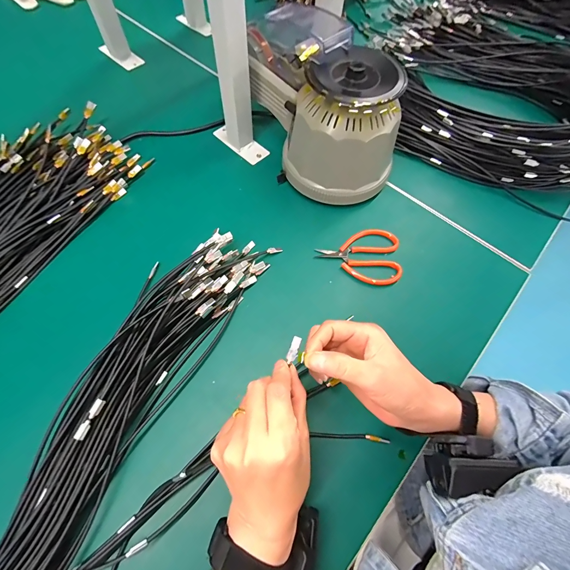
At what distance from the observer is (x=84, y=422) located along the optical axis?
11.27 inches

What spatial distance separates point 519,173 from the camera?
1.537 ft

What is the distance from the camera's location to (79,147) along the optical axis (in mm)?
423

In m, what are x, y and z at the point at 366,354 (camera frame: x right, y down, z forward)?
(0.070, 0.060, 0.262)

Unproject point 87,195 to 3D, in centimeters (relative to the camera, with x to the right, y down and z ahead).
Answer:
(-28.1, -12.8, 43.4)

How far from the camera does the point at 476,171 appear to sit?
1.558 feet

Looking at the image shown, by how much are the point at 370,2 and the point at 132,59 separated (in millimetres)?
575

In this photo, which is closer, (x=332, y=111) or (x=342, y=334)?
(x=342, y=334)

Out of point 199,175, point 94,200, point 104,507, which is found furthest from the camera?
point 199,175

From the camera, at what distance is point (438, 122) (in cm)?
47.9

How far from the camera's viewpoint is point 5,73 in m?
0.546

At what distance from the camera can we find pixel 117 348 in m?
0.320

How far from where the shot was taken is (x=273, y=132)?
495 millimetres

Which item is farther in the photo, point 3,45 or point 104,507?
point 3,45

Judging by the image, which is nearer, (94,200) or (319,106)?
(319,106)

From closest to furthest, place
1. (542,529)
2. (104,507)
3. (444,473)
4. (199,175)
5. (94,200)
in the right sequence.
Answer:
(542,529), (444,473), (104,507), (94,200), (199,175)

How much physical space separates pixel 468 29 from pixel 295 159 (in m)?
0.525

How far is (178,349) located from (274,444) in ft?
0.653

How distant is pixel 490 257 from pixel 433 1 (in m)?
0.724

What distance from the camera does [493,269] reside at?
1.400 feet

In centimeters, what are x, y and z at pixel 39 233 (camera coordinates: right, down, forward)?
(-32.0, -6.7, 39.9)

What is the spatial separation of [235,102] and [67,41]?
46.1 cm
